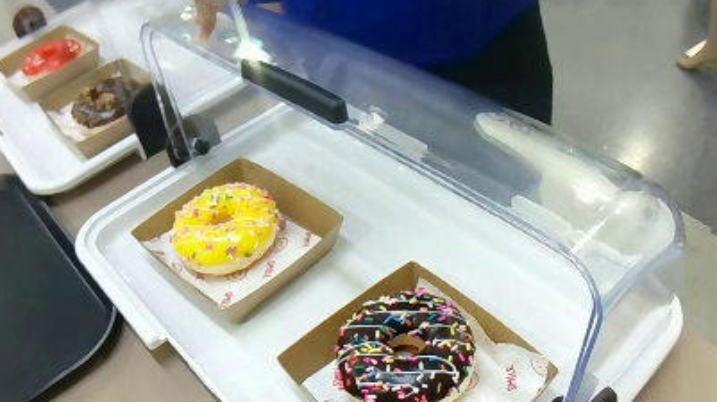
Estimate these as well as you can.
What's the actual width across the yellow donut located at (226, 229)? Give it in inches. Answer in JSON.
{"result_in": 3.6}
Tell which is farther away: the dark sprinkled donut located at (404, 351) or the yellow donut located at (226, 229). Answer in JSON.
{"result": "yellow donut"}
